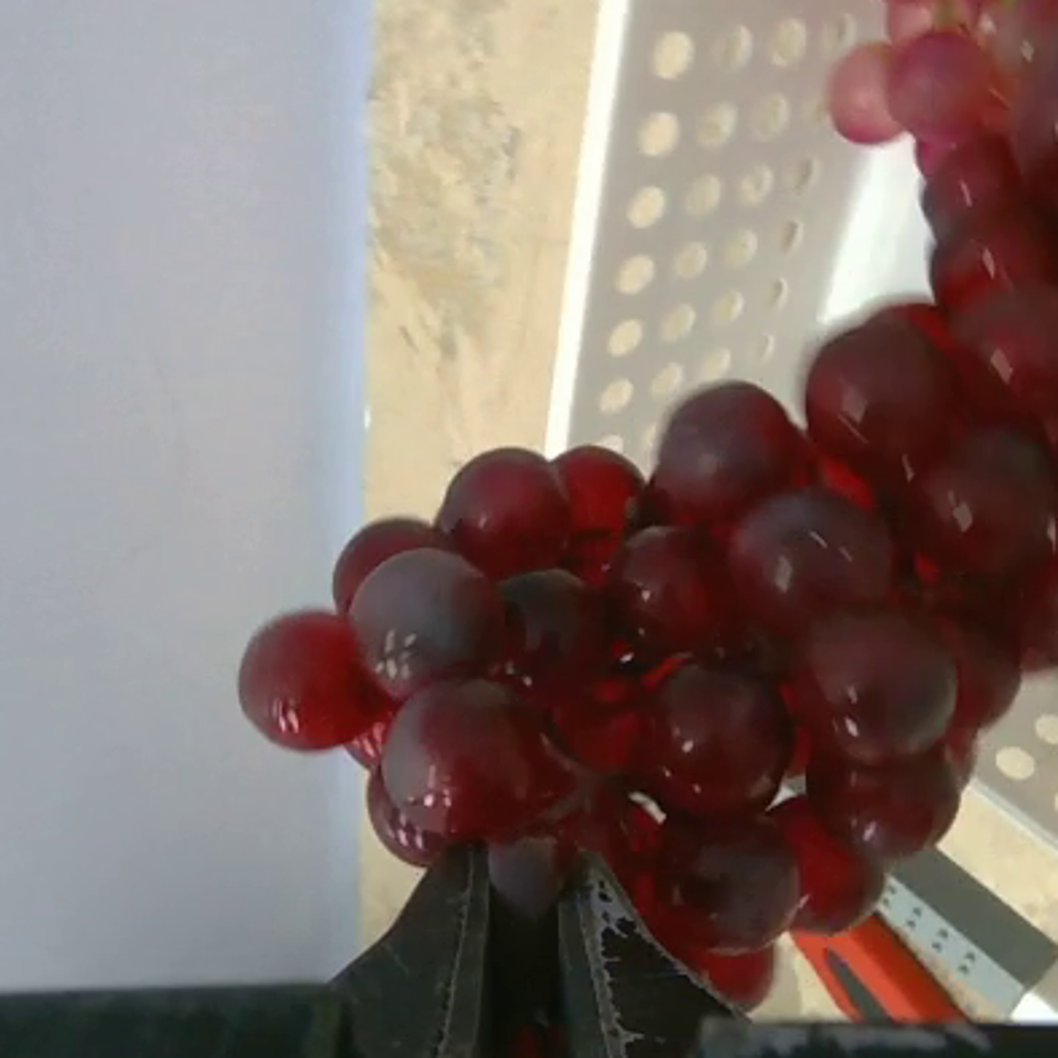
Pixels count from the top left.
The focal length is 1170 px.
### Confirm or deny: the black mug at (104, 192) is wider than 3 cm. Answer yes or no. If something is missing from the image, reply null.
null

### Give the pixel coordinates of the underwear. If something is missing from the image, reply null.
null

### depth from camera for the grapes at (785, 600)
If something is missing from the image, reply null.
The camera is 13.8 cm from the grapes at (785, 600).

